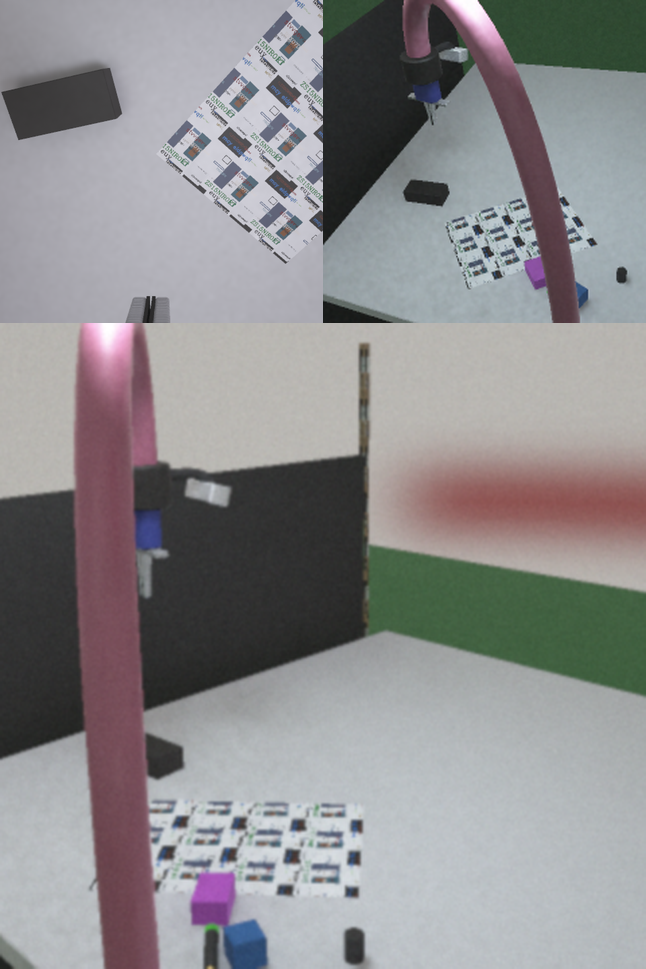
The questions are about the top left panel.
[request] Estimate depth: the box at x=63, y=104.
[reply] ~355 millimeters
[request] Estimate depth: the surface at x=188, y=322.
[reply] ~461 millimeters
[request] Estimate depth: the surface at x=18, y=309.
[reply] ~470 millimeters
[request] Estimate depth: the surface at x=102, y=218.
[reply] ~426 millimeters
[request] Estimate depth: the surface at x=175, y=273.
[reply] ~442 millimeters
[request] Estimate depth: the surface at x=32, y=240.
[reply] ~440 millimeters
